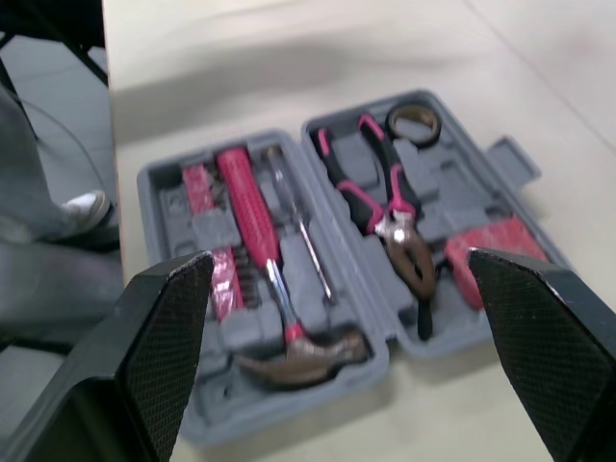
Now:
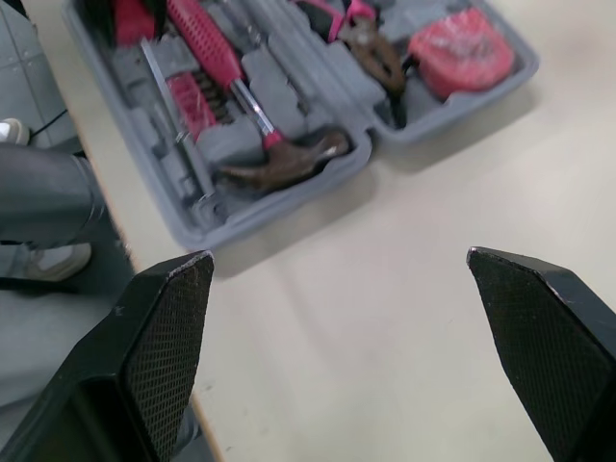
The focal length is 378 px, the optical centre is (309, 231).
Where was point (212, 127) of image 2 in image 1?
[238, 309]
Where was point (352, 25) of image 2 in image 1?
[391, 220]
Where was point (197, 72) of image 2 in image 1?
[238, 247]
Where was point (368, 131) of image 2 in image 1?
[387, 340]
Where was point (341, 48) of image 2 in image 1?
[376, 243]
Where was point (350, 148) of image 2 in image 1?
[368, 356]
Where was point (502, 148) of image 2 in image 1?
hidden
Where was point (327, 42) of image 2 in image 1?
[364, 235]
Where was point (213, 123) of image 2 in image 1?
[240, 305]
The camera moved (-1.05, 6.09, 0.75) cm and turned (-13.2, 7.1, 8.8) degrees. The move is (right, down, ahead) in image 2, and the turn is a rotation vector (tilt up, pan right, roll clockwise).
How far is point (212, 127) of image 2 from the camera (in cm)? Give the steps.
In image 1: (238, 309)
Lens distortion: small
With the camera's turn undone = (238, 309) rotated by (13.2, -7.1, -8.8) degrees = (197, 236)
Parallax in y = 236 − 127 = 109 px
Pixels from centre = 236 − 231 = 5 px
Depth = (focal length × move down − pixels from centre × move ahead) ÷ parallax = (378 × 6.09 − 5 × 0.75) ÷ 109 = (2302.02 − 3.75) ÷ 109 = 2298.27 ÷ 109 = 21.1 cm
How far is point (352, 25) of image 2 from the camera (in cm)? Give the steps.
In image 1: (391, 220)
Lens distortion: small
With the camera's turn undone = (391, 220) rotated by (13.2, -7.1, -8.8) degrees = (336, 123)
Parallax in y = 123 − 25 = 98 px
Pixels from centre = 123 − 231 = -108 px
Depth = (focal length × move down − pixels from centre × move ahead) ÷ parallax = (378 × 6.09 − (-108) × 0.75) ÷ 98 = (2302.02 − (-81)) ÷ 98 = 2383.02 ÷ 98 = 24.3 cm
